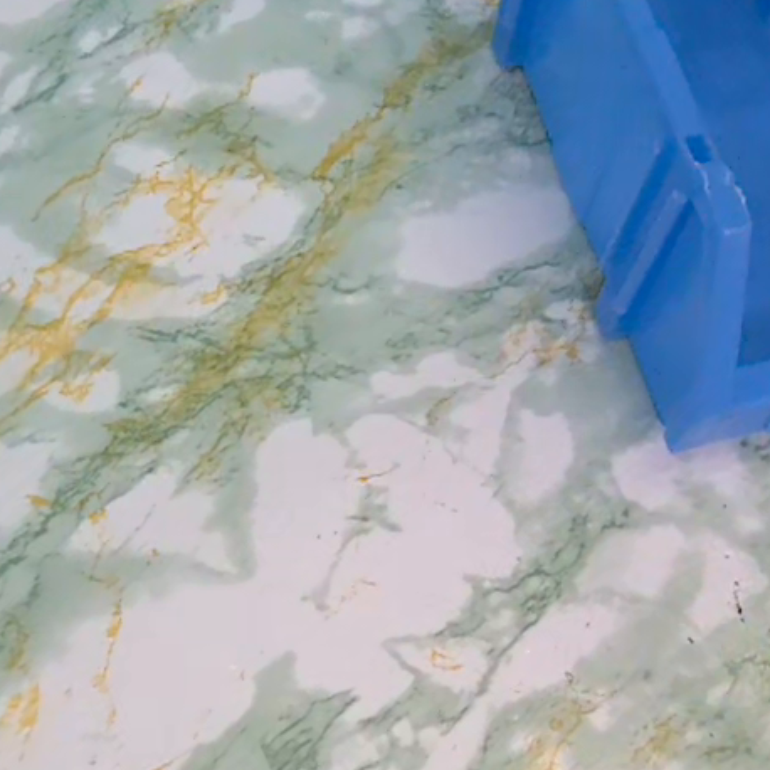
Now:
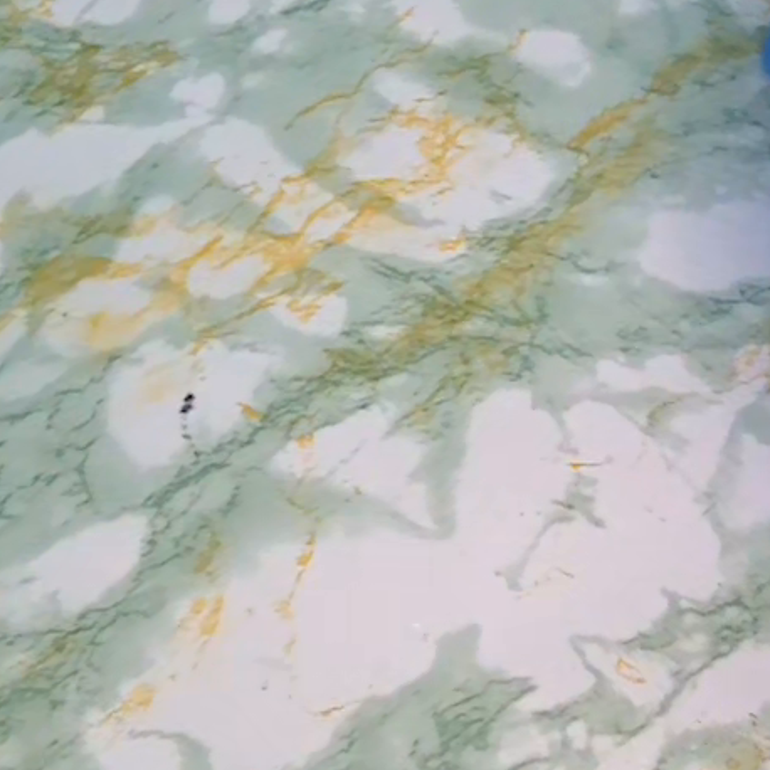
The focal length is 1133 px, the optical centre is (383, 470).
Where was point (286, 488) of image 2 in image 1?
[85, 566]
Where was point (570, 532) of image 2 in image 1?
[368, 542]
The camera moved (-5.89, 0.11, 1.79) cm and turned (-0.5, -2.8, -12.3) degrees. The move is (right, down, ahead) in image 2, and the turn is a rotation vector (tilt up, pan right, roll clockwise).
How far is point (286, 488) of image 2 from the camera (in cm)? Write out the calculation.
In image 1: (85, 566)
Lens distortion: small
Without the rotation = (85, 566) rotated by (0.5, 2.8, 12.3) degrees = (131, 496)
Parallax in x = 131 - 286 = -155 px
Pixels from centre = 131 - 383 = -252 px
Depth = (focal length * move right - pixels from centre * move ahead) / parallax = (1133 * (-5.89) - (-252) * 1.79) / (-155) = (-6673.37 - (-451.08)) / (-155) = -6222.29 / (-155) = 40.1 cm
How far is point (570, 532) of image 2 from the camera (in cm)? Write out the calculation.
In image 1: (368, 542)
Lens distortion: small
Without the rotation = (368, 542) rotated by (0.5, 2.8, 12.3) degrees = (409, 533)
Parallax in x = 409 - 570 = -161 px
Pixels from centre = 409 - 383 = 26 px
Depth = (focal length * move right - pixels from centre * move ahead) / parallax = (1133 * (-5.89) - 26 * 1.79) / (-161) = (-6673.37 - 46.54) / (-161) = -6719.91 / (-161) = 41.7 cm
